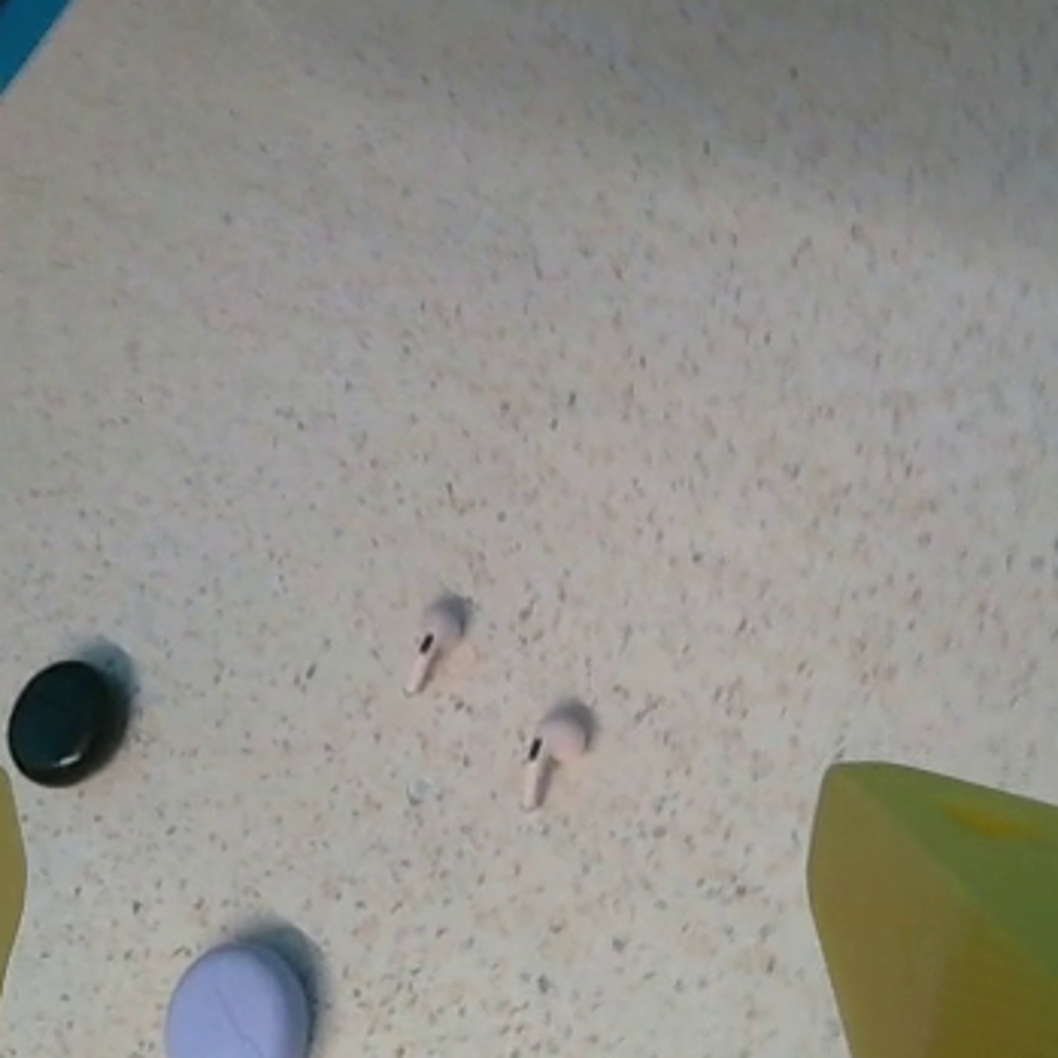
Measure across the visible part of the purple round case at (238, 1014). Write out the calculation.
Actual size ≈ 4.9 cm
Endpoints: (168, 1014), (313, 1014)
Size in the image = 313 − 168 = 145 px
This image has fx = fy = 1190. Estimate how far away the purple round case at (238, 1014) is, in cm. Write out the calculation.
Distance = focal length × actual size / size in the image = 1190 × 4.9 / 145 = 40.2 cm
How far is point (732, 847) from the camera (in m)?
0.36
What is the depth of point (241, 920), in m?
0.41
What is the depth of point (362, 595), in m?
0.45
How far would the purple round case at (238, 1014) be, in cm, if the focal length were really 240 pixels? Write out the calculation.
Distance = focal length × actual size / size in the image = 240 × 4.9 / 145 = 8.1 cm
